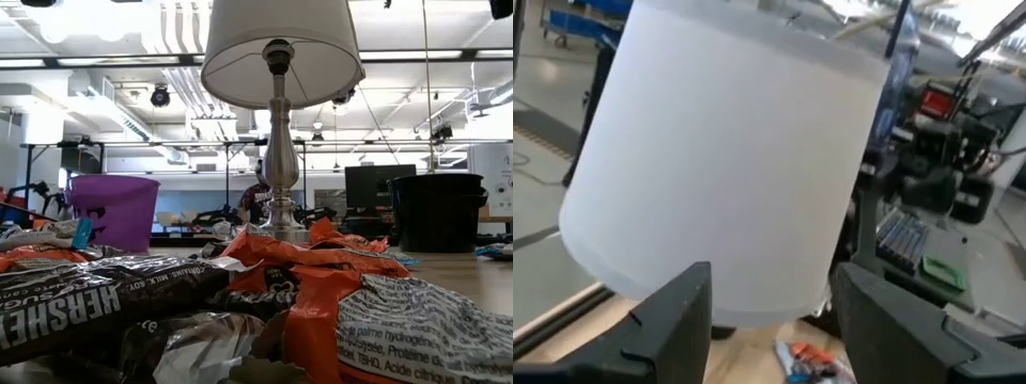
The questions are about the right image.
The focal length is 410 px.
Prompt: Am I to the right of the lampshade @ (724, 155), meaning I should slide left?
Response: yes

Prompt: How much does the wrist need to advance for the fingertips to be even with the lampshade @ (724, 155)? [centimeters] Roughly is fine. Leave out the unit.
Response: 16

